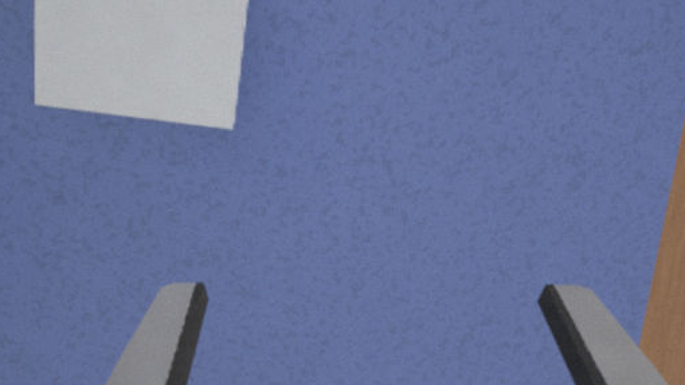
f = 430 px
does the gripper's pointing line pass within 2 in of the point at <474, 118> No.
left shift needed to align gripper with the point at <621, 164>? No.
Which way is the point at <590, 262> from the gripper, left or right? Right.
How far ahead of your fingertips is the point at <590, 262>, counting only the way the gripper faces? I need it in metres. 0.121 m.
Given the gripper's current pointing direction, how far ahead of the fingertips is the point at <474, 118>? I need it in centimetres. 14.2 cm.
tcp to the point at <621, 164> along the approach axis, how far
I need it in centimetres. 14.5 cm.
